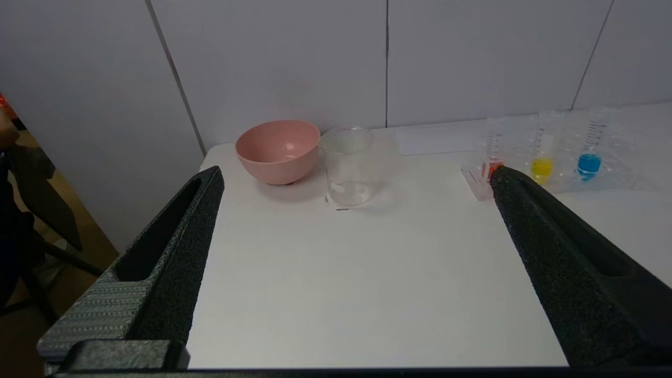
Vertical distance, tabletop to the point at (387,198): 0.0 cm
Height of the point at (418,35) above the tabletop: 16.9 cm
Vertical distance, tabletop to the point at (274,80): 11.6 cm
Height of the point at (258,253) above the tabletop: 0.0 cm
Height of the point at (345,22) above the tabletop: 20.5 cm
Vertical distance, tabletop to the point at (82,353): 32.3 cm
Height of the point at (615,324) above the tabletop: 31.0 cm
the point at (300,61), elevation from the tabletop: 14.5 cm
